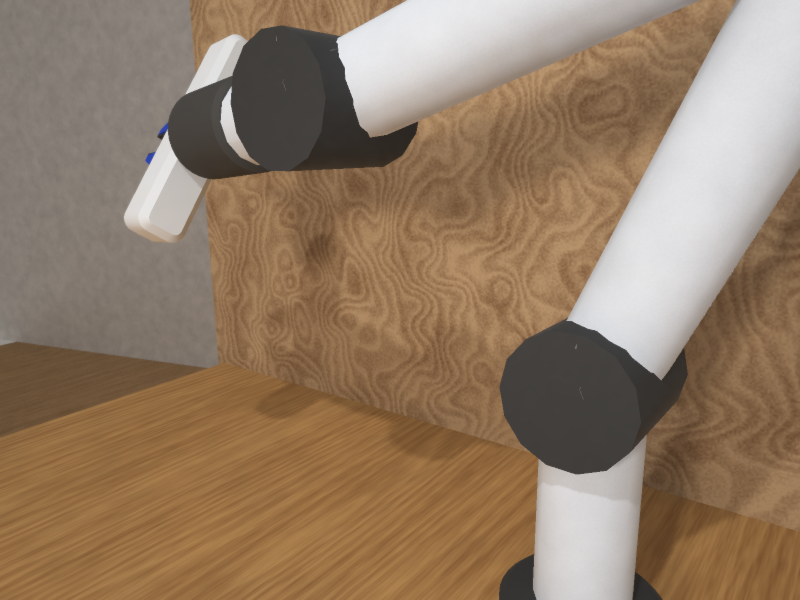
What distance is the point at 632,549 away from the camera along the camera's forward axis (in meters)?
0.312

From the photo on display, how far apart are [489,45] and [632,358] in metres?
0.144

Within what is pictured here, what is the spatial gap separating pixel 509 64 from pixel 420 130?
310 mm

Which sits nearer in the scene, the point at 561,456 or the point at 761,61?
the point at 761,61

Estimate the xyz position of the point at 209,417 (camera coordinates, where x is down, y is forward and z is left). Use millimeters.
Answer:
(120, 650, 194)

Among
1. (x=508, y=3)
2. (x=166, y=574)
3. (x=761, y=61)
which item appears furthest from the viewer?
(x=166, y=574)

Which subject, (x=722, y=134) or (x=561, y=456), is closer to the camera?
(x=722, y=134)

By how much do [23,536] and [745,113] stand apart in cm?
50.8

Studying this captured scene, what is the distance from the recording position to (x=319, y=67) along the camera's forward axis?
0.279m

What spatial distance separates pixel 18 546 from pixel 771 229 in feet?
1.822

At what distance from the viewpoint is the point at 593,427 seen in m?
0.276

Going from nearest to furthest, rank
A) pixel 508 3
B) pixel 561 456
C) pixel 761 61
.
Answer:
pixel 761 61 < pixel 508 3 < pixel 561 456

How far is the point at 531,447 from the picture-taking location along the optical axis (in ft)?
0.977

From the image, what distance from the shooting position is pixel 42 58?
3508mm

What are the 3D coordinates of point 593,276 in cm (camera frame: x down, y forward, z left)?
(-1.1, 28.8, -8.7)

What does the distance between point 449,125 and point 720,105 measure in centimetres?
33.9

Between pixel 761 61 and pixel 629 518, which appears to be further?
pixel 629 518

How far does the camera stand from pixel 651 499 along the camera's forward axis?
49.2 cm

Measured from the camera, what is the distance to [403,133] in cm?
33.1

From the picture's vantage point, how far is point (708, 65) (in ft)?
0.791

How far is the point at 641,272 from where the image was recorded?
0.262 m

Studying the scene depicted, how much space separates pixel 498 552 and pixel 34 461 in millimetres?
411

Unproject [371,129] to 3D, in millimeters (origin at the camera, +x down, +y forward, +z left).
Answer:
(-82, 307, 14)
